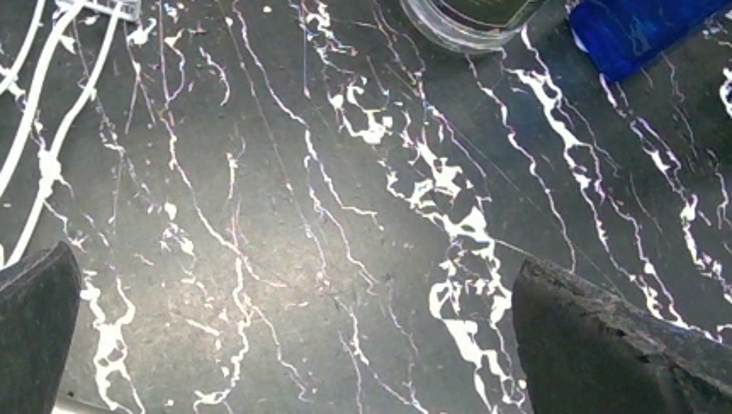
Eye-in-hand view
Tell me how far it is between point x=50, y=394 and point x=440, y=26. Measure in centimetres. 38.1 cm
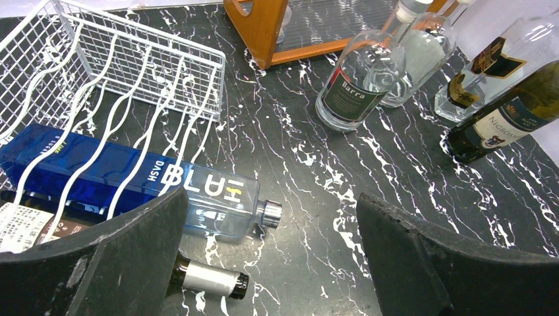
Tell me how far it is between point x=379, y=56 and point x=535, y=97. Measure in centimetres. 23.7 cm
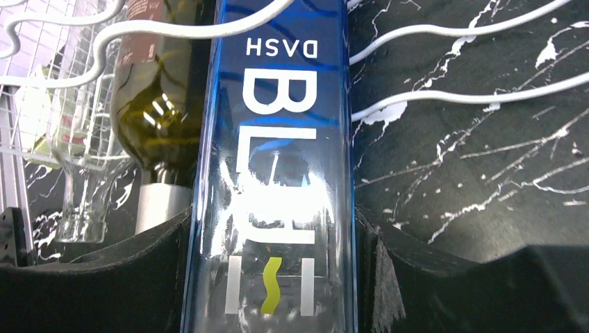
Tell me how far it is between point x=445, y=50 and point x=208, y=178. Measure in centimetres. 15.1 cm
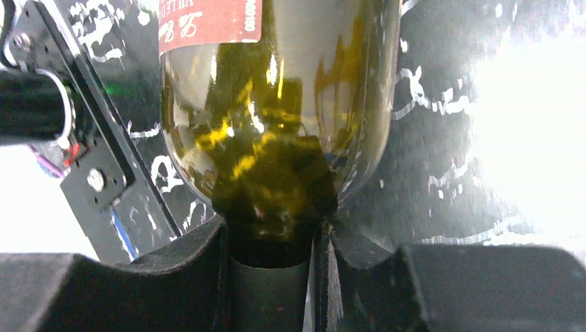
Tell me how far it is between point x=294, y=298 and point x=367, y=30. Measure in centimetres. 9.0 cm
